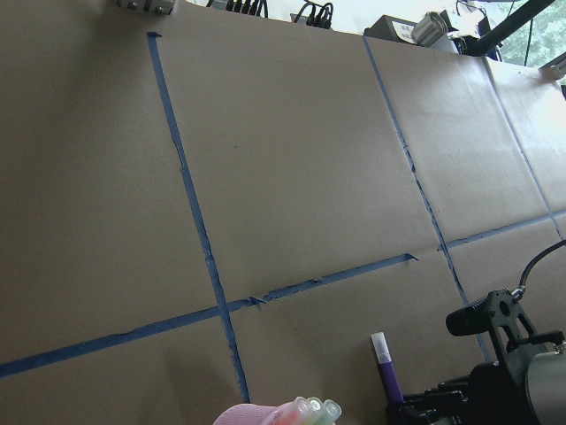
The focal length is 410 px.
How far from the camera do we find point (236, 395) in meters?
0.406

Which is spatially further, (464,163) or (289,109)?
(464,163)

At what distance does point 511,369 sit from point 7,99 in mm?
526

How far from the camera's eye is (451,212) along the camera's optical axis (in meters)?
0.700

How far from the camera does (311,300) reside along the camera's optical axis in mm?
491

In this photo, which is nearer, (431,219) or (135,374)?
(135,374)

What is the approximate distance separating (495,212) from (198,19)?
61.7 centimetres

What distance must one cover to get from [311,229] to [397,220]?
0.540 ft

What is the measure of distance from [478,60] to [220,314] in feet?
2.920

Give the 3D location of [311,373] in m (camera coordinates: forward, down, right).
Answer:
(0.457, 0.176, 0.031)

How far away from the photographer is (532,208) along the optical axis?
0.858m

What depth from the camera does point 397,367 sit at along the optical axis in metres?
0.524

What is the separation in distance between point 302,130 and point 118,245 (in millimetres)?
302

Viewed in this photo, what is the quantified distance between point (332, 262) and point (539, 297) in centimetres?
47.5

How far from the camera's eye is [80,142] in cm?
41.3

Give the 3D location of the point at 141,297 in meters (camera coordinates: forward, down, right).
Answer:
(0.392, 0.078, -0.135)

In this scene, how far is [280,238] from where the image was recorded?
49.9 cm

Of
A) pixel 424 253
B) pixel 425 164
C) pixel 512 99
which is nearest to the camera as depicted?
pixel 424 253

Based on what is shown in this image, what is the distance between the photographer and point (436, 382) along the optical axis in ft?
1.802

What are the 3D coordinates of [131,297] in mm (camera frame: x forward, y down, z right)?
(387, 78, -143)

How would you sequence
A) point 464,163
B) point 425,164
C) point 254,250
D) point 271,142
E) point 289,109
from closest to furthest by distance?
point 254,250
point 271,142
point 289,109
point 425,164
point 464,163

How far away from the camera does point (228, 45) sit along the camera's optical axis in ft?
1.851
